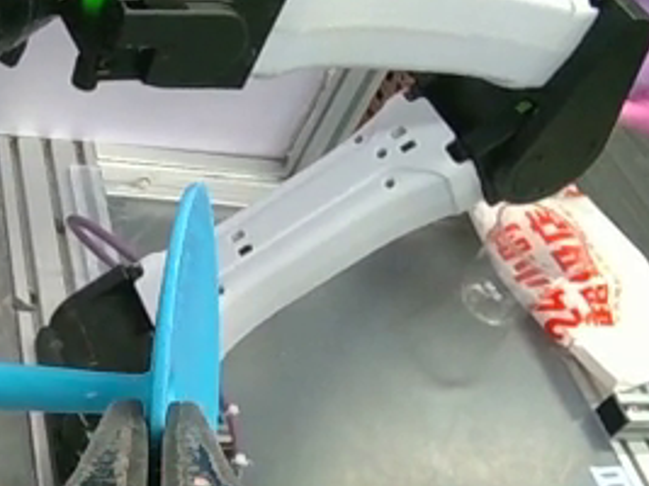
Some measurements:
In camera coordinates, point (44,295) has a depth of 28 in.
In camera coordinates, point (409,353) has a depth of 33 in.
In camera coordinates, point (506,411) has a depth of 33 in.
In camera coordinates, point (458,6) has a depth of 16 in.
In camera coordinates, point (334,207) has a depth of 20 in.
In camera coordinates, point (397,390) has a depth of 31 in.
